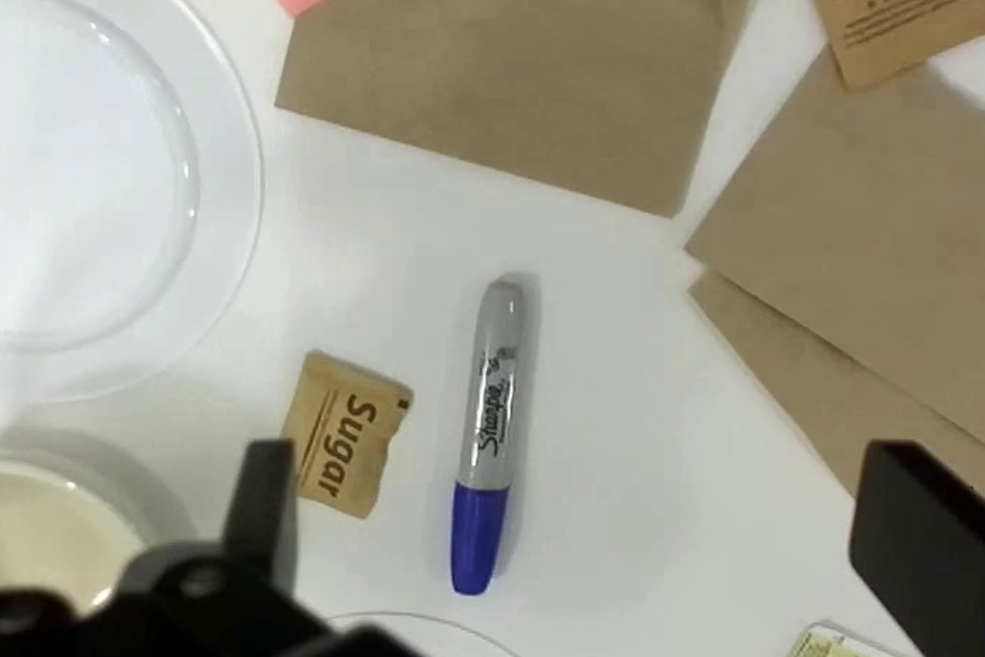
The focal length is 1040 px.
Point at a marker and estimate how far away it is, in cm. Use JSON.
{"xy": [486, 466], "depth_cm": 42.1}
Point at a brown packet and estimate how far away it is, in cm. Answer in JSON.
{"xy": [347, 409], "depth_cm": 43.0}
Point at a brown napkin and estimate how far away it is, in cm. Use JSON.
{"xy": [522, 51], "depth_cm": 38.6}
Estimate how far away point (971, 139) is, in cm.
39.7
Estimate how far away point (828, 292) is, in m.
0.414
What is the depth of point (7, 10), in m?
0.387
